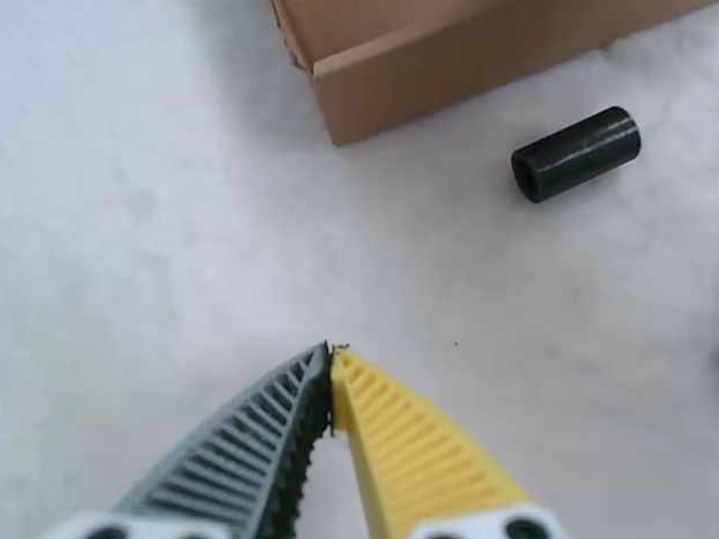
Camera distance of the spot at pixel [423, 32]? It's 15.0 cm away.
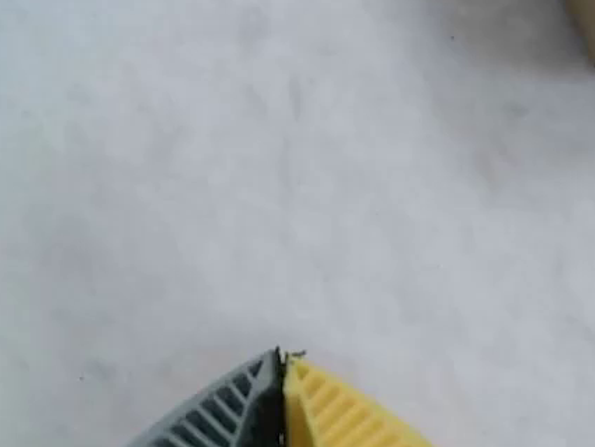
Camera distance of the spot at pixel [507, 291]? It's 14.1 cm away.
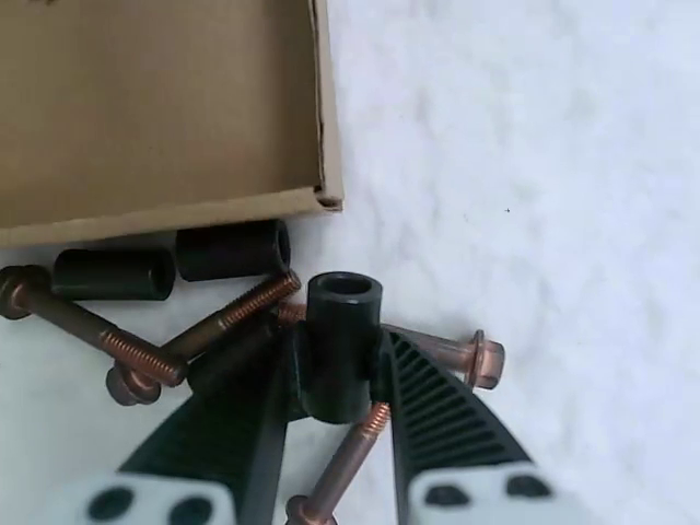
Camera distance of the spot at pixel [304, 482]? It's 18.1 cm away.
